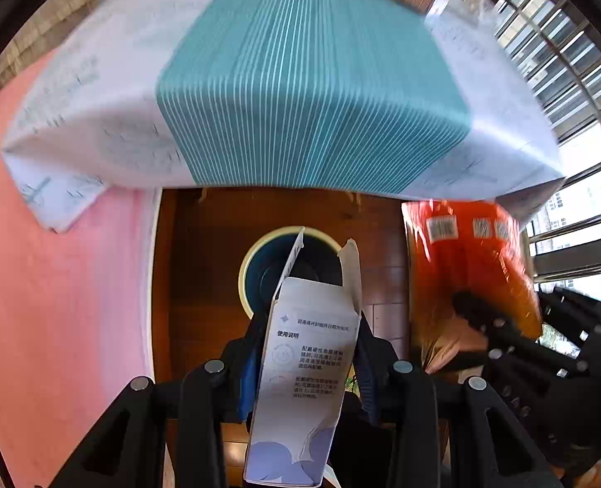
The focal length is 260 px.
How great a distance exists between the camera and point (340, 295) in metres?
0.094

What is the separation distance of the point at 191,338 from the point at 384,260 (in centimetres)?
66.6

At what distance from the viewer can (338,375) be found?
0.280ft

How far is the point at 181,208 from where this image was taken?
2.513 ft

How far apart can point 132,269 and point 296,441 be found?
0.408 metres

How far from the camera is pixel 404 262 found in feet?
2.681

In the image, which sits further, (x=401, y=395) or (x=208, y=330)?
(x=208, y=330)

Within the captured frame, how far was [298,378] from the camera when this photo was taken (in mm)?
83

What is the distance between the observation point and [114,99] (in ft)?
0.448

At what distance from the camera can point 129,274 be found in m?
0.358

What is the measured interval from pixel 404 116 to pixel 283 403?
0.635 feet

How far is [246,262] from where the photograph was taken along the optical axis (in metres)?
0.518

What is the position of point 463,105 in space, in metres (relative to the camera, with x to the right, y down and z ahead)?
(0.133, -0.116, 0.155)

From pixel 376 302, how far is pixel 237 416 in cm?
77.6

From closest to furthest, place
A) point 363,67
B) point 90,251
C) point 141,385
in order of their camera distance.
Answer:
1. point 141,385
2. point 363,67
3. point 90,251

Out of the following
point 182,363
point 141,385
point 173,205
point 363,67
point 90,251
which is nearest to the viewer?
point 141,385

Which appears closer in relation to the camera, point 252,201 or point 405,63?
point 405,63

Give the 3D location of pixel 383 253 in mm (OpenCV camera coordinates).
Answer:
(275, 32, 815)

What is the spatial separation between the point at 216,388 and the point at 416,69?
0.771 feet

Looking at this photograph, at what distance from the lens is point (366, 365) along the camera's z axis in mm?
79

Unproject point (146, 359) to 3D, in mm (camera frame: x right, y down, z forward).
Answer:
(-307, 224, 400)

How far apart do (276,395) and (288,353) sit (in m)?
0.017
